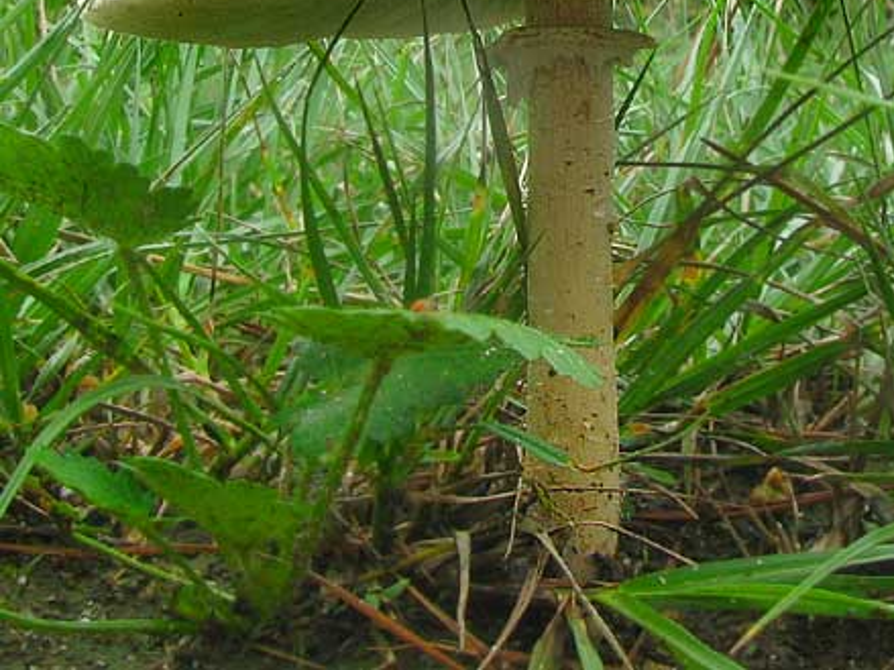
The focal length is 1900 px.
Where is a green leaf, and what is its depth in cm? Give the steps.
Location: (428, 335)
Opposite edges: (273, 314), (595, 371)
Apparent size = sqrt((595 - 273)^2 + (371 - 314)^2) = 327 px
Real size ≈ 5.0 cm
Depth = focal length * real size / apparent size = 1900 * 5.0 / 327 = 29.1 cm
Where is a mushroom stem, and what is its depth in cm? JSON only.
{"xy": [571, 237], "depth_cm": 38.0}
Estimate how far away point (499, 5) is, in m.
0.487
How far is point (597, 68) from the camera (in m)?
0.384
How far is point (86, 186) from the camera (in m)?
0.314
